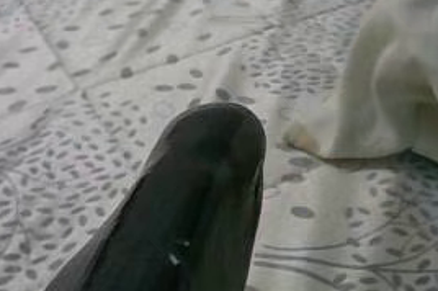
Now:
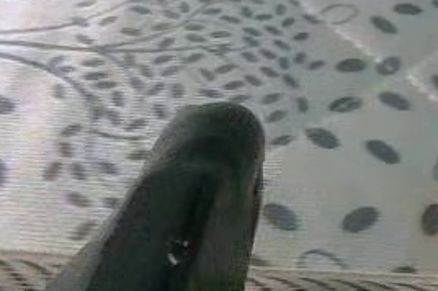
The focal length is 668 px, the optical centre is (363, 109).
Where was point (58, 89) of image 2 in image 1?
out of view
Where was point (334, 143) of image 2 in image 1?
out of view
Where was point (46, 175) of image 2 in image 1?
out of view
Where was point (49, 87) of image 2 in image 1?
out of view
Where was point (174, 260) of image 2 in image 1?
on the gripper
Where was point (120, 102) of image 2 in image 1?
out of view
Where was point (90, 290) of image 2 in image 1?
on the gripper
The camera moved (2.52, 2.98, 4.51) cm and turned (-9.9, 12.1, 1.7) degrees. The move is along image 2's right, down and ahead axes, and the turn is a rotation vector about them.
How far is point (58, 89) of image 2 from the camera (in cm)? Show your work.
In image 1: out of view, so can't triangulate
Depth by eye: about 16.3 cm
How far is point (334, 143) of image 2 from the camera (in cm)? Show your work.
In image 1: out of view, so can't triangulate
Depth by eye: about 16.2 cm
